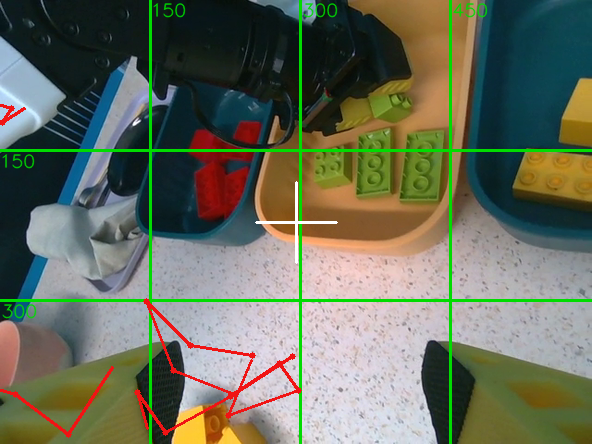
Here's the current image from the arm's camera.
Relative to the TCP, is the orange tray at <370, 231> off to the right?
yes
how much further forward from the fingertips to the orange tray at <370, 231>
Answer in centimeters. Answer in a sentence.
Along where the gripper points, the separation between its tips and the orange tray at <370, 231> is 21.4 centimeters.
